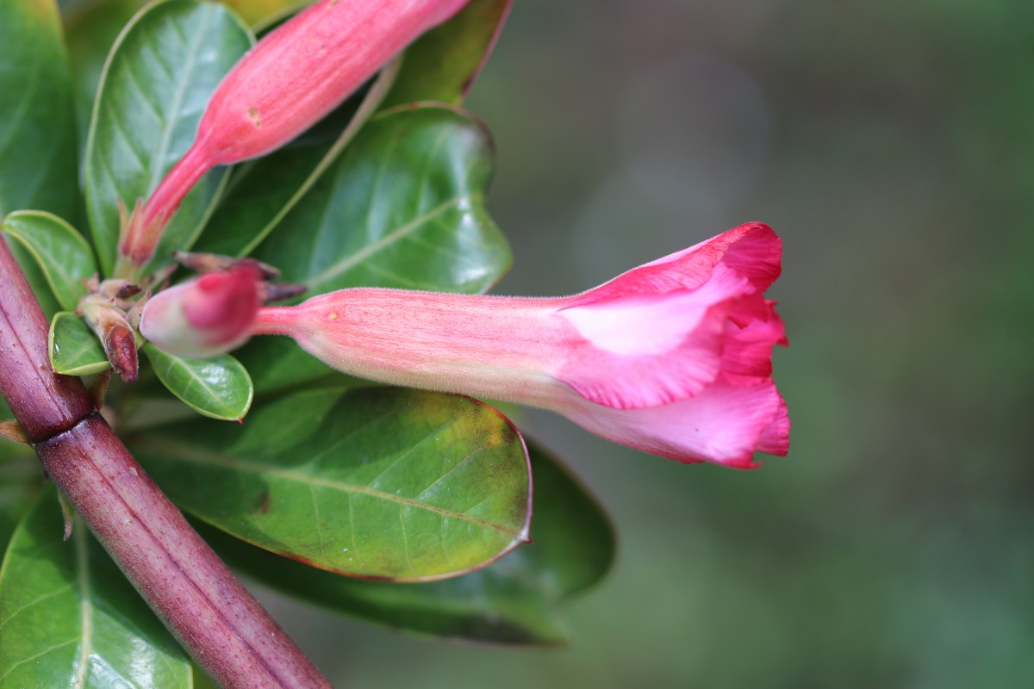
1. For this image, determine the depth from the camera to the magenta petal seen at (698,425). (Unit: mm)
128 mm
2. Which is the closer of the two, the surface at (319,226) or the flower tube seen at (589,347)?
The flower tube seen at (589,347)
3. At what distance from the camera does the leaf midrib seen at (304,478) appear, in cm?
14.5 cm
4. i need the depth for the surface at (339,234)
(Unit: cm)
16.3 cm
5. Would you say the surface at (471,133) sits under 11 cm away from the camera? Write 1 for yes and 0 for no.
0
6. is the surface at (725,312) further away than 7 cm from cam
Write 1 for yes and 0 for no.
1
